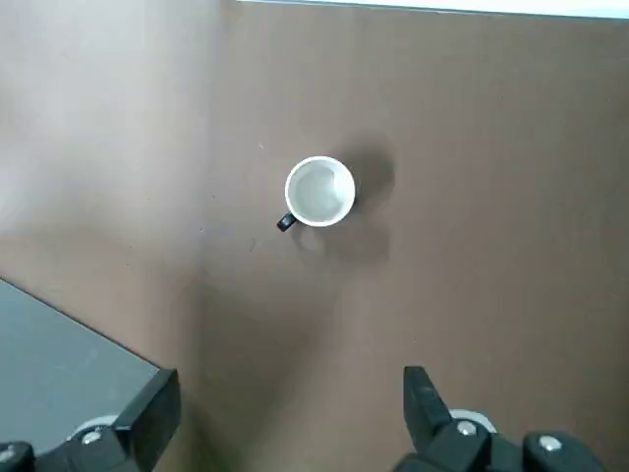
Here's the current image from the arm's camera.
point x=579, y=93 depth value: 60.2 cm
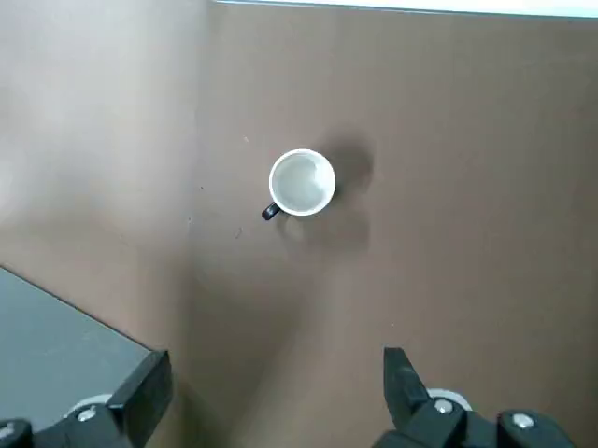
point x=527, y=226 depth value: 61.8 cm
